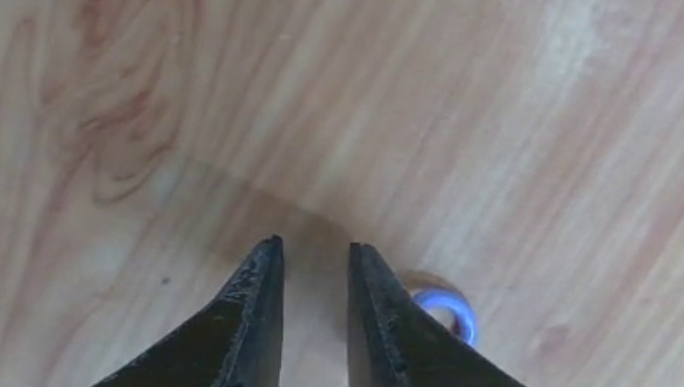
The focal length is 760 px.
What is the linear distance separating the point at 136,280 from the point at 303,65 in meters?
0.054

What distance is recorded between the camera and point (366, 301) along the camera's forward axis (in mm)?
111

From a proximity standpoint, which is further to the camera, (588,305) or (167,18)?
(588,305)

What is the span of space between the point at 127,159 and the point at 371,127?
0.154 ft

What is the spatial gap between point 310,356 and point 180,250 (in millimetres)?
36

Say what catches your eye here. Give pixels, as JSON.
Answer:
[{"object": "pale purple earbud", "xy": [445, 303]}]

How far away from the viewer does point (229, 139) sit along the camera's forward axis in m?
0.144

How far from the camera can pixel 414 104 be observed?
146 mm

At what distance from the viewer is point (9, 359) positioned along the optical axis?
0.154 m

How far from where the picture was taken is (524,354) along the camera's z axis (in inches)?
6.55

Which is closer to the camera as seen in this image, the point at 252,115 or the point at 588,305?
the point at 252,115

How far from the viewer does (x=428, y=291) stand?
15.6 centimetres

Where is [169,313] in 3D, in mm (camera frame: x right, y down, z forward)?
(-35, 24, 155)

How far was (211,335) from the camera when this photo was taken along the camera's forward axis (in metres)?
0.095

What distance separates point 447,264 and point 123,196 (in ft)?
0.217

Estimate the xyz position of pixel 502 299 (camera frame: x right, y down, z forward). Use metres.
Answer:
(0.033, 0.022, 0.161)

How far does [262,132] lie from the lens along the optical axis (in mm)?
144
